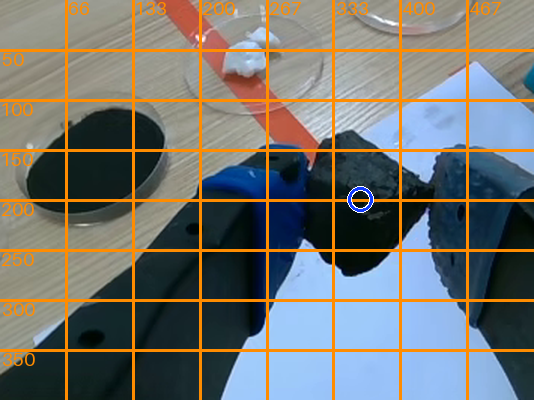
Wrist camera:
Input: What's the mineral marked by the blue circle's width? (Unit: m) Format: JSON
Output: {"answer_m": 0.028}
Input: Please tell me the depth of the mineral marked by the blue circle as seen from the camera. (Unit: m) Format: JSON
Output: {"answer_m": 0.138}
